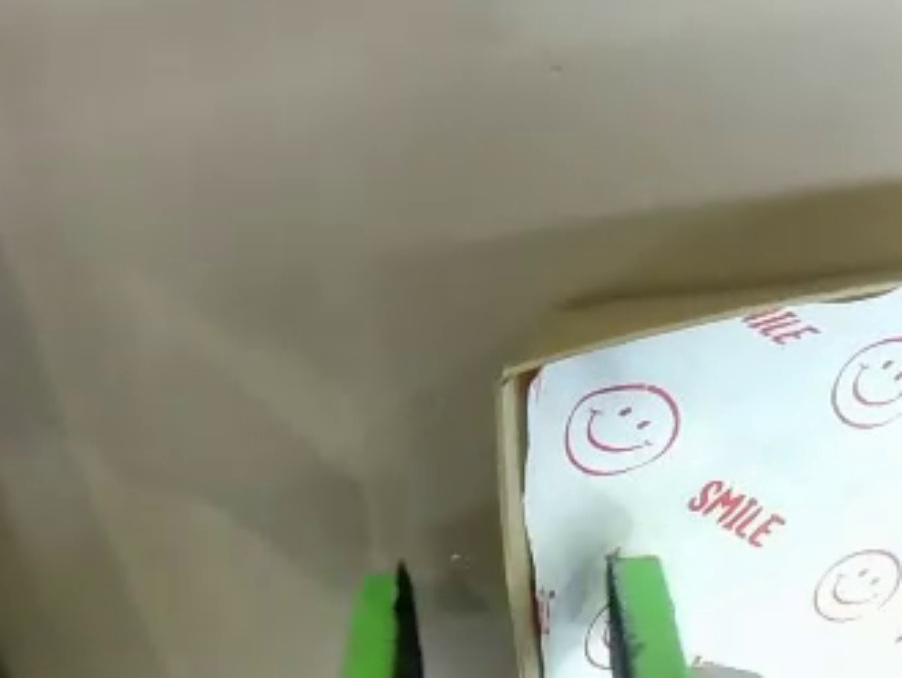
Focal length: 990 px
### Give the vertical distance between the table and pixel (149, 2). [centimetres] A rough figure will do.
Approx. 0 centimeters.

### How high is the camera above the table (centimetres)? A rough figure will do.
Approx. 13 centimeters.

